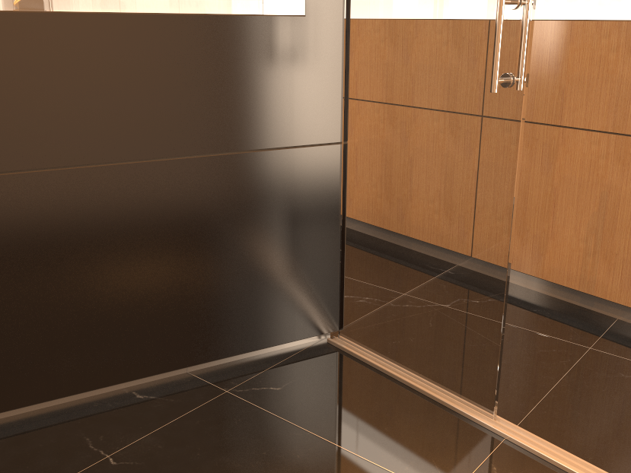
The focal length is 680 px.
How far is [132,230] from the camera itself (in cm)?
253

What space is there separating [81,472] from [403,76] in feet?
5.86

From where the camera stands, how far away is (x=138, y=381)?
2773 mm

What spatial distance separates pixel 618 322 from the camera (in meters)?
3.36

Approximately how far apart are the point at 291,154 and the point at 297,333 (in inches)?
32.0

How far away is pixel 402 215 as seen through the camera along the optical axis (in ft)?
8.77

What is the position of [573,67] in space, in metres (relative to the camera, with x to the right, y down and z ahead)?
(1.26, -0.83, 3.27)

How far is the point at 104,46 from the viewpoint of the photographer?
230 centimetres

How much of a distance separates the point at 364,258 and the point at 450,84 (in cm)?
87

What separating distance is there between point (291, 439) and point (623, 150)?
205 centimetres

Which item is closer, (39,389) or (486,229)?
(486,229)

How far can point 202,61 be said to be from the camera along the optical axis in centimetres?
248

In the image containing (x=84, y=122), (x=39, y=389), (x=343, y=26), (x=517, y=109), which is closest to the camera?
(x=517, y=109)

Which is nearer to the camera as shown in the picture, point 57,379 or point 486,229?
point 486,229

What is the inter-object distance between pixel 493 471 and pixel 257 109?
5.15 ft

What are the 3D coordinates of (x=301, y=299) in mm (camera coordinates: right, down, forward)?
(-64, 277, 2991)

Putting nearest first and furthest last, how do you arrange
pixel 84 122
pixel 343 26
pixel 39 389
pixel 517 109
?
pixel 517 109, pixel 84 122, pixel 39 389, pixel 343 26

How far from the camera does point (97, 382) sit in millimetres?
2627

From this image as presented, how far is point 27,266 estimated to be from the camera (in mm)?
2383

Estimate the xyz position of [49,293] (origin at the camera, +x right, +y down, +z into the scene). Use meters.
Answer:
(-0.96, 0.21, 2.45)

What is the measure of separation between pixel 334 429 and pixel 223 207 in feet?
3.12

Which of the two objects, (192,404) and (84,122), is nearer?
(84,122)

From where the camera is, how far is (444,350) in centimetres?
264
